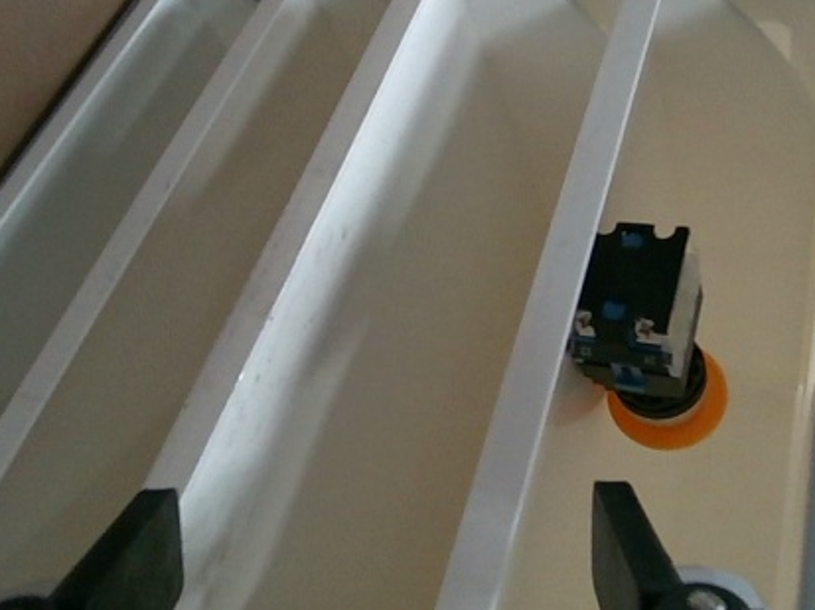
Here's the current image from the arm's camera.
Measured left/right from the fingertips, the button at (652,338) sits 6.4 cm to the right.
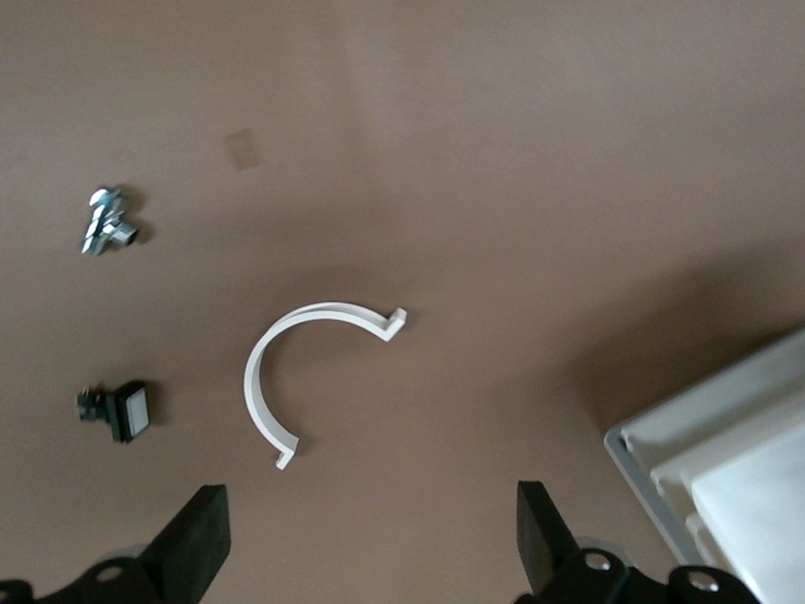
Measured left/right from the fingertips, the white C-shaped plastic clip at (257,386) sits 13.1 cm to the left.
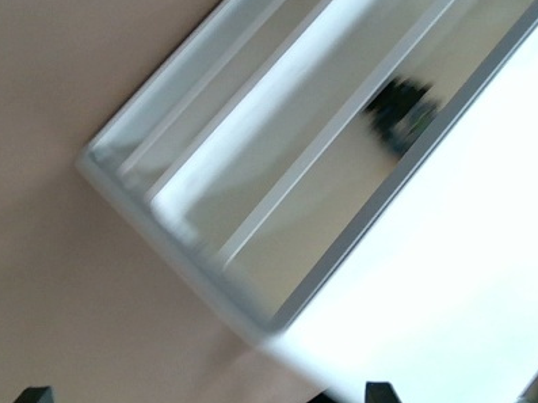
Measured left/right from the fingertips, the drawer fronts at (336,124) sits 6.5 cm to the right.
